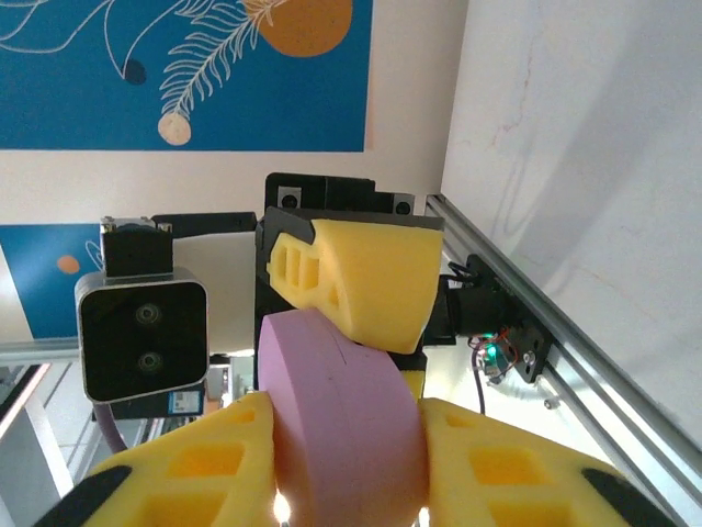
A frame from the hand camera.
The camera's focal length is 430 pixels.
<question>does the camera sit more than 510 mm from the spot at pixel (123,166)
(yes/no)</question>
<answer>yes</answer>
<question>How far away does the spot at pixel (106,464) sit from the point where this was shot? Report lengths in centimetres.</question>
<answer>The spot at pixel (106,464) sits 6.3 cm from the camera.</answer>
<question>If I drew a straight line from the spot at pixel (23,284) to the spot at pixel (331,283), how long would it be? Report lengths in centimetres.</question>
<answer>distance from the spot at pixel (23,284) to the spot at pixel (331,283) is roughly 87.0 cm</answer>
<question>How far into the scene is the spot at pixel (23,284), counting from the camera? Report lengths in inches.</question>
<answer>From where the picture was taken, the spot at pixel (23,284) is about 29.7 in away.</answer>
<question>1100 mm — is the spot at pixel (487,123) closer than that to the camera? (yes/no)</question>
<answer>yes</answer>
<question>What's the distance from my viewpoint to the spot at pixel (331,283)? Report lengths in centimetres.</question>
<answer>The camera is separated from the spot at pixel (331,283) by 10.1 cm.</answer>
